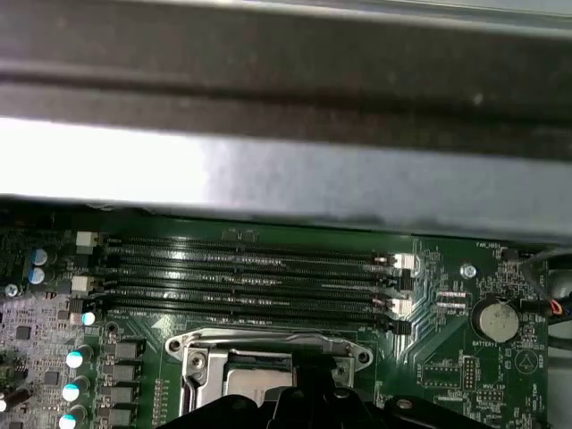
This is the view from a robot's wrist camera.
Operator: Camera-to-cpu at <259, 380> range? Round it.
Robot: 17 cm.
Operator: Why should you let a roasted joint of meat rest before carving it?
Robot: Resting helps the meat keep its juices, so less runs out when it is cut.
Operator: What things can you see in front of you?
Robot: Green circuit board, memory slots, processor socket, coin battery, wires, metal bar
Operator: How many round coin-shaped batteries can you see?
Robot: I can see one coin-shaped battery.
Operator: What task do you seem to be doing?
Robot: I seem to be working on the processor socket of a computer's main board.
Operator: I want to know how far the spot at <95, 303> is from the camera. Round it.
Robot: 16 cm.
